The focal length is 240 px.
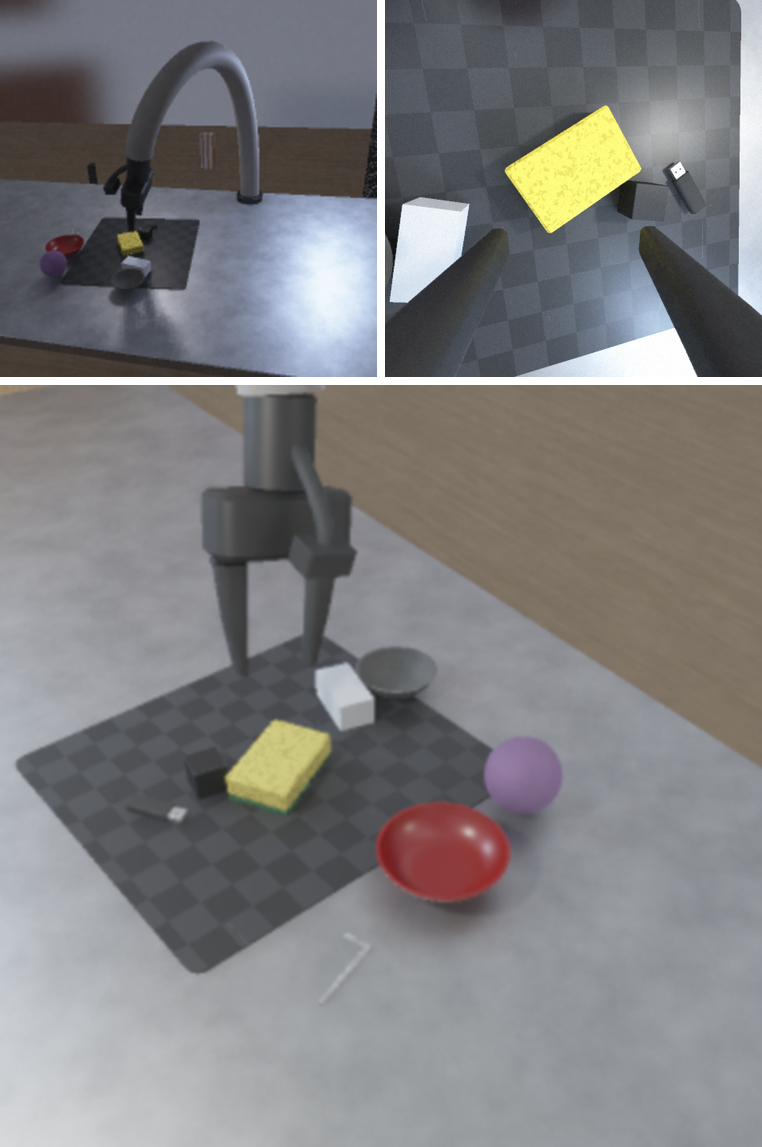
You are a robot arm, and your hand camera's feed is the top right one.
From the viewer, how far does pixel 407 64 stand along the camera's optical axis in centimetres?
16.8

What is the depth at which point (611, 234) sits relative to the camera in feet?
0.720

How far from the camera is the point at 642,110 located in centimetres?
21.1

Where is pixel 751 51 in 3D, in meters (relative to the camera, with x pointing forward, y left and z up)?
(0.232, -0.177, 0.136)

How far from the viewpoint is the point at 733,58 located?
225mm

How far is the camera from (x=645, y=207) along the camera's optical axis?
19.0 centimetres

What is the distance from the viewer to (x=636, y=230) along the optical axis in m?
0.225

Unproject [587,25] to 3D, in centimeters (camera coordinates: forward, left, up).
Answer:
(19.1, -1.2, 13.1)

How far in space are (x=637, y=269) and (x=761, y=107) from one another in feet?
0.694

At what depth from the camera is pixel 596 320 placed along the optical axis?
0.745 ft

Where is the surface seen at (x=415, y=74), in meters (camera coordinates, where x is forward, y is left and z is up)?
(0.170, 0.111, 0.080)

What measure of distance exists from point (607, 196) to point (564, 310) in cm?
11.3

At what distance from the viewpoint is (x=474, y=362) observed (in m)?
0.205

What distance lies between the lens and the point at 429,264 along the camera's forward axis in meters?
0.161

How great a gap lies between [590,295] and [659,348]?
0.108 metres

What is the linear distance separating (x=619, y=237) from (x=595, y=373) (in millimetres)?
143

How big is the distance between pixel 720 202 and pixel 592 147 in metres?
0.161

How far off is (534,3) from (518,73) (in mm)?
53

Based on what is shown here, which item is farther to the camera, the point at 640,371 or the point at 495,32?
the point at 640,371
